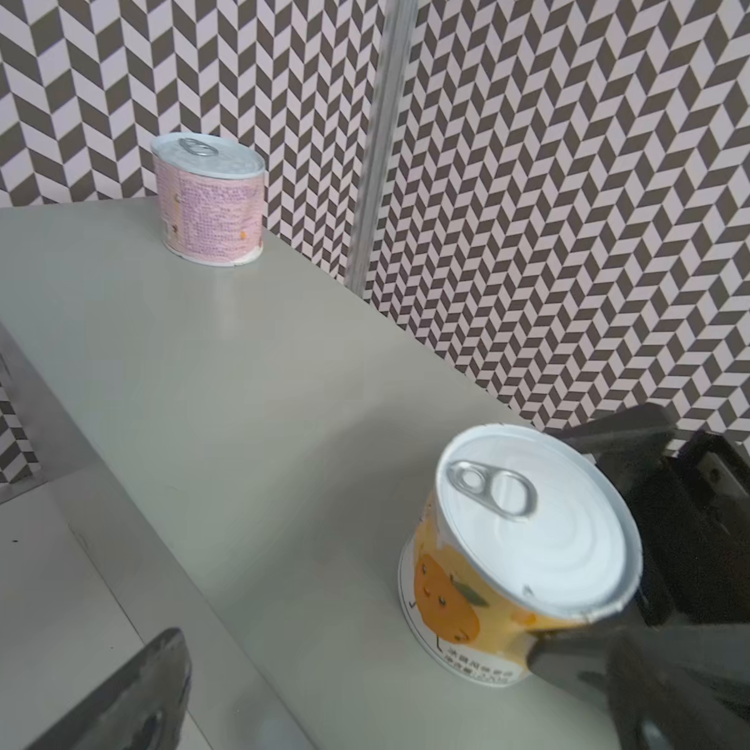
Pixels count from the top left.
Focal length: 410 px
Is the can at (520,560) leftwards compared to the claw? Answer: no
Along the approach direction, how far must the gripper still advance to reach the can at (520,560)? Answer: ~3.5 cm
